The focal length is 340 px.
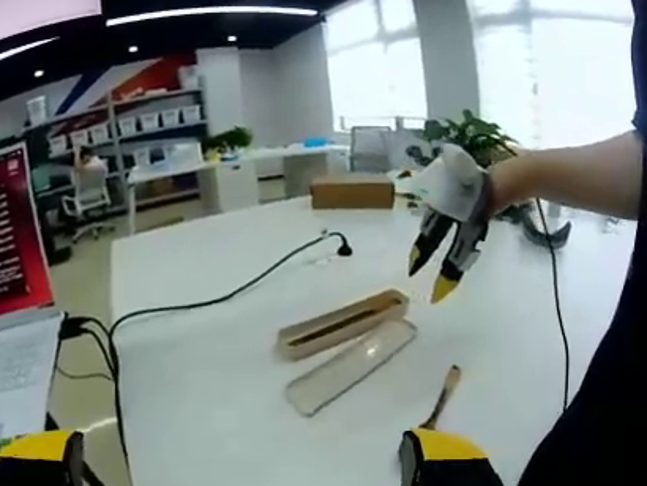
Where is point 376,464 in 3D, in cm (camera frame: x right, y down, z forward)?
(6.7, 22.6, 29.2)

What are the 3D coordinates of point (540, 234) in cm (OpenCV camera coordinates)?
(67.2, -4.8, 86.6)

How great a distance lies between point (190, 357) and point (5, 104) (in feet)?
20.676

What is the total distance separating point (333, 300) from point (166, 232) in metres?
0.714

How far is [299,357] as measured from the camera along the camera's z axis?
456 millimetres

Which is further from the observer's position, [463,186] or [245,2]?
[245,2]

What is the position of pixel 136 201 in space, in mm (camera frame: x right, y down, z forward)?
(-2815, -711, 4518)

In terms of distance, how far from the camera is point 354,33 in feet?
12.119

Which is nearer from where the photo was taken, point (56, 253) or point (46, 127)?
point (56, 253)

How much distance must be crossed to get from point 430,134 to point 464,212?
0.950 m

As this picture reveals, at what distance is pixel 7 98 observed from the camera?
3322 millimetres

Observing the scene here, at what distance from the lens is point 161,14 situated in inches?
126.29

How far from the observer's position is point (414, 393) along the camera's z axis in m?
0.389

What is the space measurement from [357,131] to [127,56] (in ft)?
13.714

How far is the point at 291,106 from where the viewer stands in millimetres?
5360

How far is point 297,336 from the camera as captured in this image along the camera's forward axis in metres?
0.476

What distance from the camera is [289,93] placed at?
17.485 feet

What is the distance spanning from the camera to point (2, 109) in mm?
3303

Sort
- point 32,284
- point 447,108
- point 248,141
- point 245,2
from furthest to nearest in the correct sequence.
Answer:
1. point 245,2
2. point 248,141
3. point 447,108
4. point 32,284

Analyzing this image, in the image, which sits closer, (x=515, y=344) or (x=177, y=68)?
(x=515, y=344)

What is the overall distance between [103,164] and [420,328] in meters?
4.452

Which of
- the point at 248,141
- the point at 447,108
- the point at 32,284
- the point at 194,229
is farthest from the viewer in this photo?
the point at 248,141

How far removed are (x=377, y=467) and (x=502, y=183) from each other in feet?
1.112
